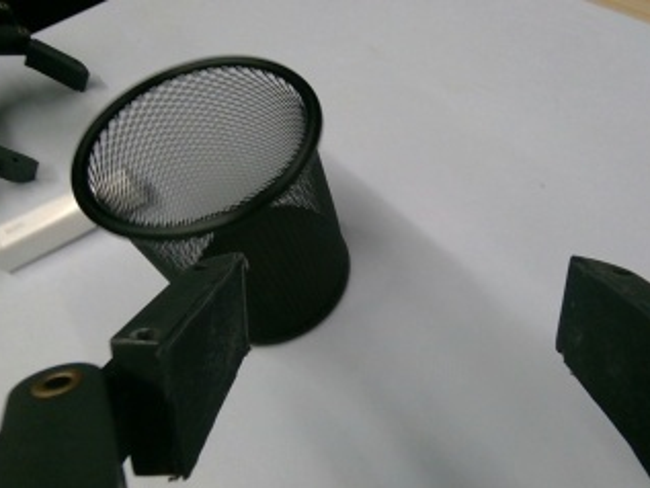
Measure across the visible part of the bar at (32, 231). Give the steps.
Real size ≈ 2.6 cm
Edge pixels: (23, 213), (44, 255)
Size in the image = sqrt((44 - 23)^2 + (255 - 213)^2) = 47 px
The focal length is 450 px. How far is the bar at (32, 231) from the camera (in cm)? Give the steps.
Distance from the camera = focal length * real size / size in the image = 450 * 2.6 / 47 = 24.9 cm
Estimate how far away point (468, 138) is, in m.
0.274
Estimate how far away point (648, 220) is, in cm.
23.1
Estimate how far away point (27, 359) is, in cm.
22.8
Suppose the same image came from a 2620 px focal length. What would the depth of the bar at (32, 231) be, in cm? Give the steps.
Distance from the camera = focal length * real size / size in the image = 2620 * 2.6 / 47 = 144.9 cm
